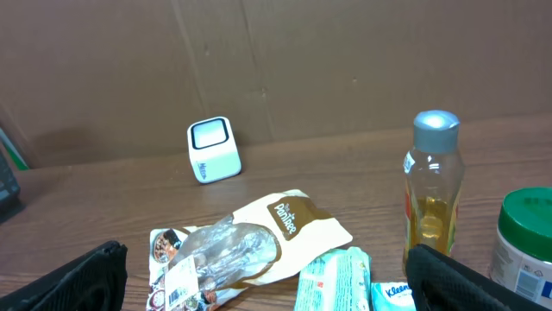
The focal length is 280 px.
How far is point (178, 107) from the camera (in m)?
0.671
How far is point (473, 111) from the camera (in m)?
0.541
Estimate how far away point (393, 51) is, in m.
0.519
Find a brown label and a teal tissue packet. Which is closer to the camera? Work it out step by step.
Brown label: at (294, 212), depth ≈ 34.8 cm
Teal tissue packet: at (334, 277), depth ≈ 26.4 cm
Depths: 26.4 < 34.8
Closer to the camera: teal tissue packet
